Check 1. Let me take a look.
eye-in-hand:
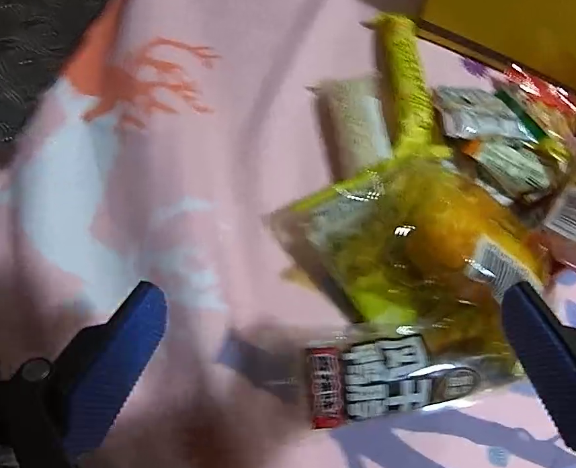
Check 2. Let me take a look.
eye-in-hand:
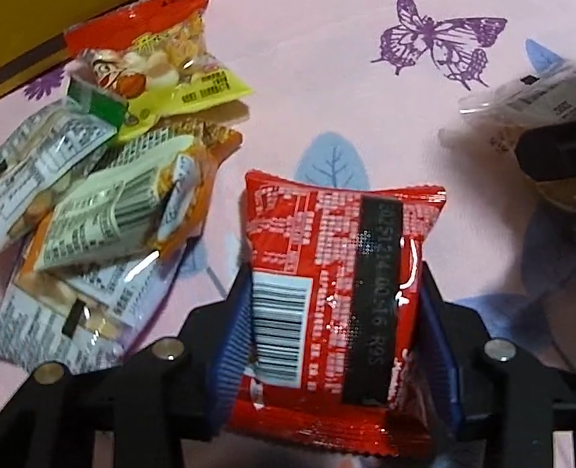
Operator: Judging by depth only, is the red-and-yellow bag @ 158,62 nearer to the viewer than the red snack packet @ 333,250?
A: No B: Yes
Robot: A: No
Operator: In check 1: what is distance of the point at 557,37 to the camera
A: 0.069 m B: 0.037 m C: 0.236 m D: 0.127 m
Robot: C: 0.236 m
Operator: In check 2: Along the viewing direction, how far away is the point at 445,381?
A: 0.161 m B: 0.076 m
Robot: B: 0.076 m
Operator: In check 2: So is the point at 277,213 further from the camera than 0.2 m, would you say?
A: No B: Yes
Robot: A: No
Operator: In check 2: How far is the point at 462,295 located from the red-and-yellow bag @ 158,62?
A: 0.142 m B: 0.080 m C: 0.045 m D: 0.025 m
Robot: A: 0.142 m
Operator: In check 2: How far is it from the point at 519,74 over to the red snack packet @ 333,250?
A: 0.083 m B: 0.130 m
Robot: B: 0.130 m
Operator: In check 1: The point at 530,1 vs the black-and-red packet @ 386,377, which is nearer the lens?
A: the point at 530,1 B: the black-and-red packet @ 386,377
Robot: B: the black-and-red packet @ 386,377
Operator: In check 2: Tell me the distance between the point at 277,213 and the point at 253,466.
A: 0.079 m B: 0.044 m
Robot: A: 0.079 m
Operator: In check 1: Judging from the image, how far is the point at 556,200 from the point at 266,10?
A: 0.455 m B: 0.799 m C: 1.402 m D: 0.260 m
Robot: D: 0.260 m
